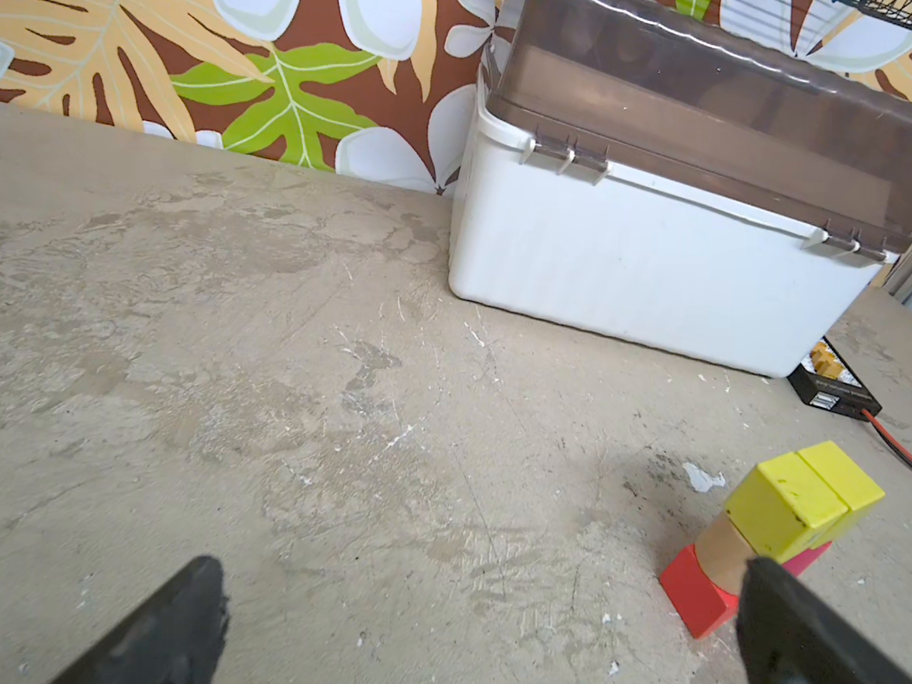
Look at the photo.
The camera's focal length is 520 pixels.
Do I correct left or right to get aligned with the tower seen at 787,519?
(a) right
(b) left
(a) right
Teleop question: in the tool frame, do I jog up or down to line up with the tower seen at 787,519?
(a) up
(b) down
(b) down
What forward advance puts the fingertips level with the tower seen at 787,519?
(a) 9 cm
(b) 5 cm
(a) 9 cm
